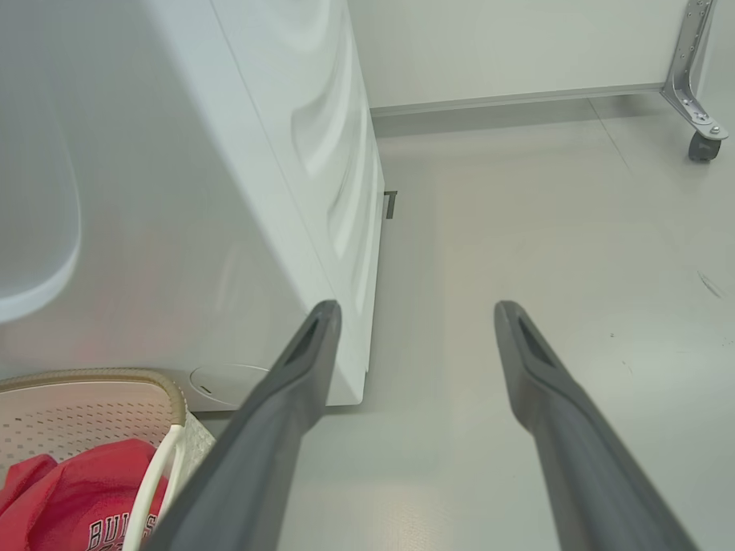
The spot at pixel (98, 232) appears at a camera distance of twenty-seven centimetres.
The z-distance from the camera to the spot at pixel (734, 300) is forty-six centimetres.
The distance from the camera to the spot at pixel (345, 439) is forty-four centimetres.
